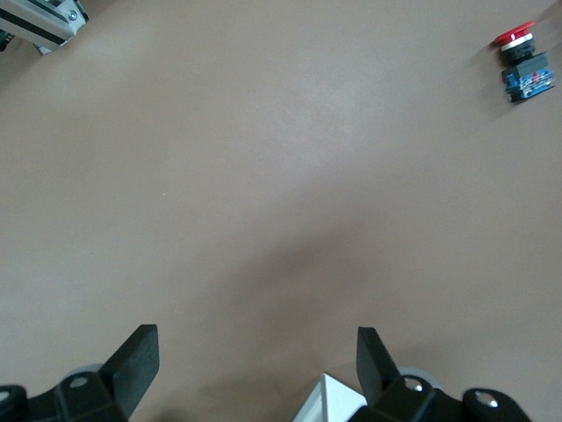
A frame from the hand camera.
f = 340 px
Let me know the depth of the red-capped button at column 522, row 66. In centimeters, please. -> 37.4 cm
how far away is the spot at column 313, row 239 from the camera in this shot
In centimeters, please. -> 45.1 cm
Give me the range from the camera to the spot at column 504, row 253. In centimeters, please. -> 43.4 cm
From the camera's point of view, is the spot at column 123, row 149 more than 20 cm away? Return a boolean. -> True
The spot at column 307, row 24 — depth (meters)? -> 0.411 m
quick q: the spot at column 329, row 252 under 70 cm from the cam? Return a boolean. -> True
